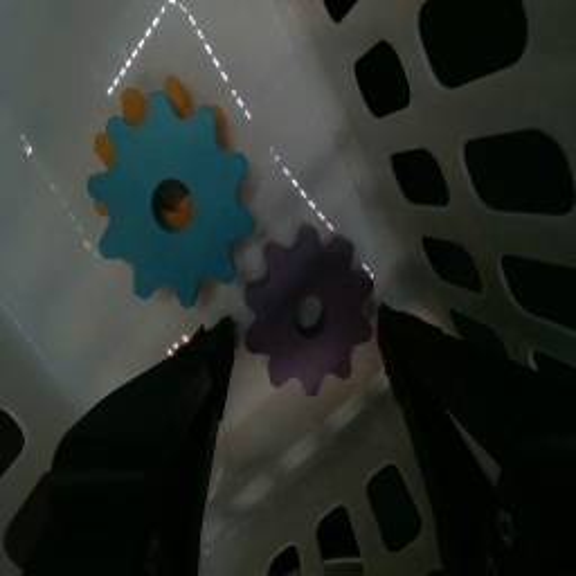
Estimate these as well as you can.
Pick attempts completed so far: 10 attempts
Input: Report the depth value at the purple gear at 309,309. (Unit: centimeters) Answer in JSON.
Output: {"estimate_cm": 15.0}
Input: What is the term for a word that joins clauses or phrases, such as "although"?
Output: Such a word is called a conjunction.
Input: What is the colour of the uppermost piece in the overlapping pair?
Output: Light blue
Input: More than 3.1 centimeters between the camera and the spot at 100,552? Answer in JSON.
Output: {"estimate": true}
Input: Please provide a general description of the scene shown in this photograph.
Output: The photograph looks into a pale plastic basket with rounded openings in its sides. Several gear-shaped pieces lie inside it, two of them overlapping. Two dark gripper fingers extend from the bottom of the view, on either side of one of the pieces.
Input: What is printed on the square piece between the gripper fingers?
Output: The piece between the gripper fingers is not square but gear-shaped, and no print is visible on it.
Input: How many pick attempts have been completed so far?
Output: 10 attempts
